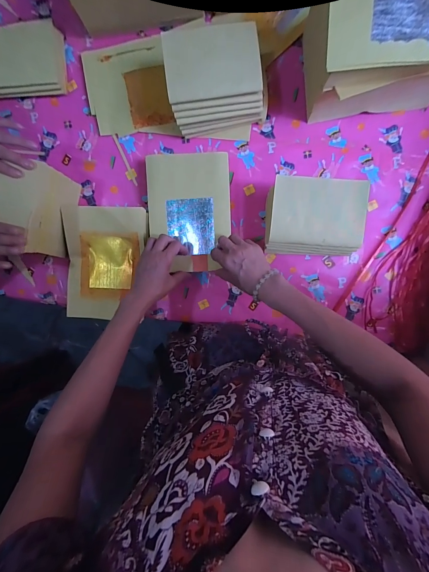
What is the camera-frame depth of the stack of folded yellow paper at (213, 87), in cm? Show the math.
Edge pixels: (212, 24), (212, 137)
Physical size across the line of sight ≈ 20.6 cm
Size in the image = 137 − 24 = 113 px
Focal length ≈ 280 px
Distance from the camera = focal length × physical size ÷ size in the image = 280 × 20.6 ÷ 113 = 51.0 cm
